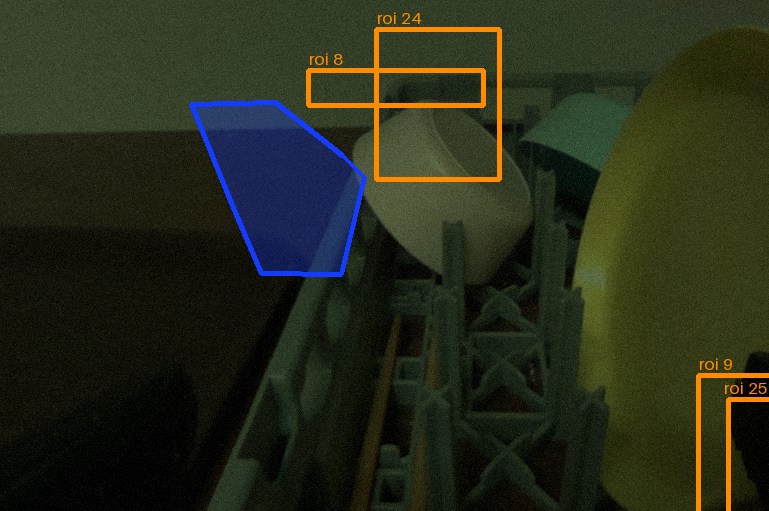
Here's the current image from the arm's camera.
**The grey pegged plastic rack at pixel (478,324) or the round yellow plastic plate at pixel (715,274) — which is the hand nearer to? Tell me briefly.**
The closer one is the round yellow plastic plate.

